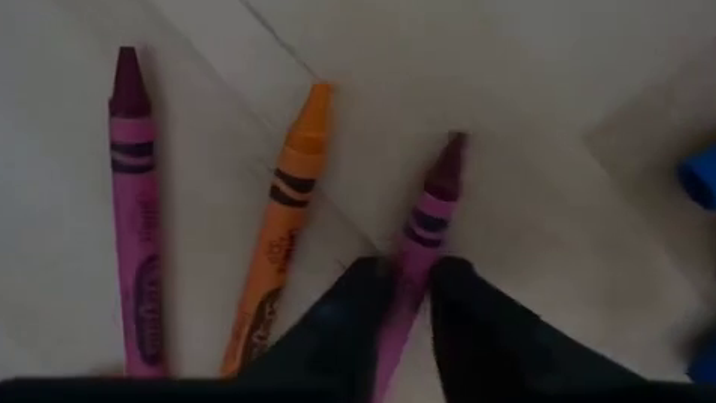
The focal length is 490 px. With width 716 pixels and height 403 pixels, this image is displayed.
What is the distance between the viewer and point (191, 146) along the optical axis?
96 millimetres

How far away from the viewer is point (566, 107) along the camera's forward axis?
8.6 cm

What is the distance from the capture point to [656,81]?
0.083 metres

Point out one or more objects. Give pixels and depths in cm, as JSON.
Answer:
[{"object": "magenta crayon", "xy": [134, 218], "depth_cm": 9.9}, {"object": "orange crayon", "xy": [285, 223], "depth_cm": 9.6}]

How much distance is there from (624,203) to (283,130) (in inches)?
2.58

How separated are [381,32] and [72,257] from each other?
0.082 meters

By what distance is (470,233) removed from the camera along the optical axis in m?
0.096

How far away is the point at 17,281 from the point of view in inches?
4.38

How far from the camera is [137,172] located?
96 mm

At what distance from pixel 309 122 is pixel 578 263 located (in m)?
0.059

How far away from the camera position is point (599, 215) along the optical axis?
0.304ft

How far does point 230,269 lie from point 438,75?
5.8cm

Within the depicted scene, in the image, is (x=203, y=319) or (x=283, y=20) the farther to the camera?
(x=203, y=319)

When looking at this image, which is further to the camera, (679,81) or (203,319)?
(203,319)

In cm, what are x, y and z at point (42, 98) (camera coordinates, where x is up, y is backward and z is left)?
(2.0, -9.5, 6.2)

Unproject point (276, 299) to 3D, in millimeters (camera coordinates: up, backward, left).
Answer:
(-21, -104, 17)

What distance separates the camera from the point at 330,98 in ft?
0.294
